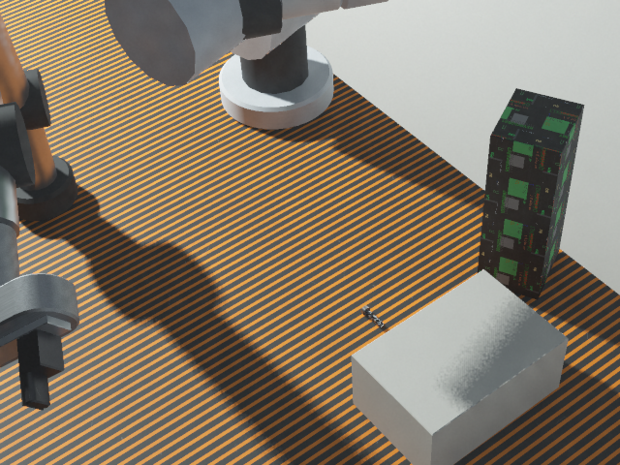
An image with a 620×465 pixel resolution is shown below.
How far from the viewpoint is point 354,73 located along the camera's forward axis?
6.490 ft

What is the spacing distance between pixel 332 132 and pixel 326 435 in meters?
0.433

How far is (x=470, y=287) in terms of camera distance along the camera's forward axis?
3.247 ft

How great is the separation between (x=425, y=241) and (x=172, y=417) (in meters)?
0.337

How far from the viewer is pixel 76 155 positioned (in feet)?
4.160

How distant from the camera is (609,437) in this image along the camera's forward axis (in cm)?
95.5

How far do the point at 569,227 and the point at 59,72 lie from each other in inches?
31.84

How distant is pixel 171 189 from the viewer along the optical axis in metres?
1.217

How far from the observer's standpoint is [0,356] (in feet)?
2.282

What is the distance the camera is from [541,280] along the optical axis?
3.445ft

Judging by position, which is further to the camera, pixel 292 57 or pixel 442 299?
pixel 292 57

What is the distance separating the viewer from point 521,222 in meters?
1.007

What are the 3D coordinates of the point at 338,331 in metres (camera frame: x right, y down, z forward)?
(0.029, 0.100, 1.057)

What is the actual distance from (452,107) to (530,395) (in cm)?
87.2

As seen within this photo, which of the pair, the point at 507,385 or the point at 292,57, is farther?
the point at 292,57

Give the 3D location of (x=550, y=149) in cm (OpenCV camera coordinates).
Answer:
(21.5, -7.4, 93.3)

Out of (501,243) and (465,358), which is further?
(501,243)
